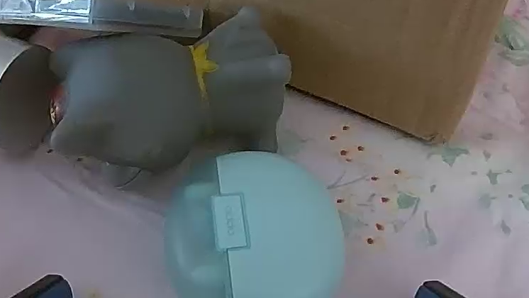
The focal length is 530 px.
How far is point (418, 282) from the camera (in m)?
0.153
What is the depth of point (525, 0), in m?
0.254
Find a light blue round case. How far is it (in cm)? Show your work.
Location: (255, 237)
Opposite edges: (165, 246), (343, 246)
Apparent size = 343 − 165 = 178 px
Physical size ≈ 4.9 cm
Depth = focal length × physical size ÷ apparent size = 530 × 4.9 ÷ 178 = 14.6 cm
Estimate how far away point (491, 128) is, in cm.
19.2
